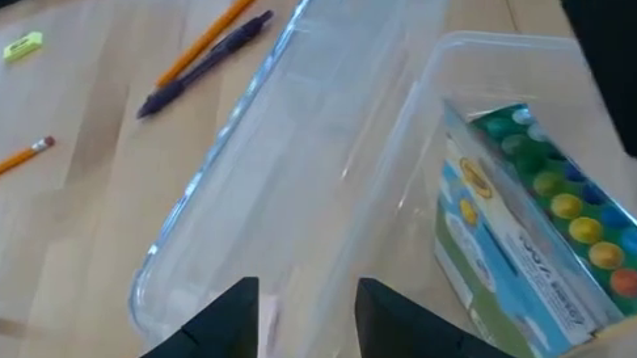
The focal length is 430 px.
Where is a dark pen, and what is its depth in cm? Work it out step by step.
Position in the image: (232, 42)
Endpoints: (138, 115), (271, 13)
Span in pixels = sqrt((271 - 138)^2 + (115 - 13)^2) = 168 px
Physical span: about 14.1 cm
Depth = focal length * physical span / span in pixels = 430 * 14.1 / 168 = 36.1 cm
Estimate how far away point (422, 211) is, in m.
0.241
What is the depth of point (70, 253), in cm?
32.3
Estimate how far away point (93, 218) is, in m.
0.331
